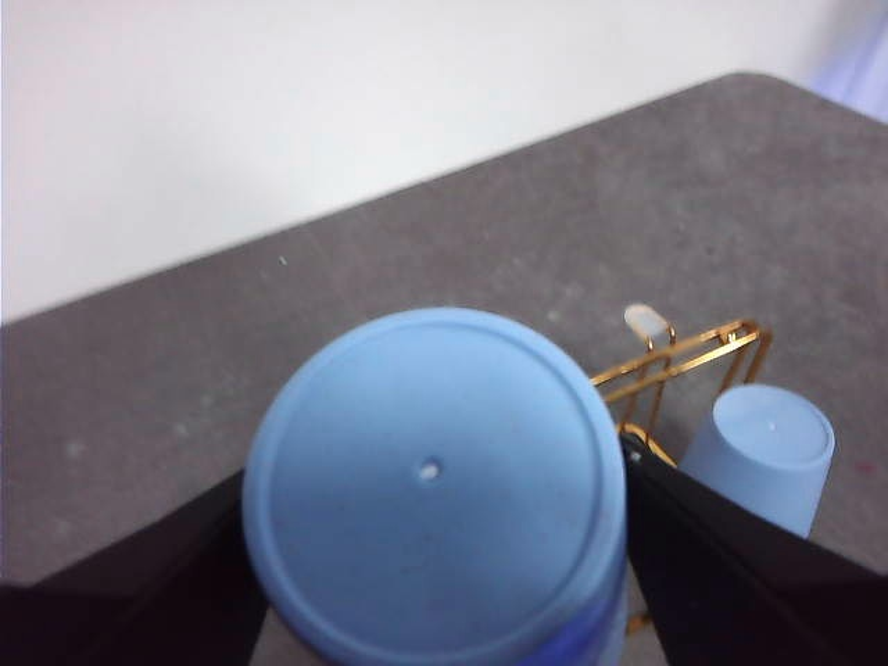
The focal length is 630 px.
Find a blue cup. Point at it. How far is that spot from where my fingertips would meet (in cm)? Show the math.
Where the fingertips would meet: pixel (453, 460), depth ≈ 13.3 cm
Blue cup: pixel (436, 484), depth ≈ 9.1 cm
Forward = object depth - fingertip depth = 9.1 - 13.3 = -4.2 cm
Right of the fingertips ≈ -0.3 cm
Down from the fingertips ≈ -0.5 cm
Total distance = √(forward² + right² + down²) = √((-4.2)² + (-0.3)² + (-0.5)²) = 4.2 cm
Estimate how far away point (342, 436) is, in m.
0.096
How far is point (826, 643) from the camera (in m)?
0.069
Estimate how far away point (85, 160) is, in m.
0.557
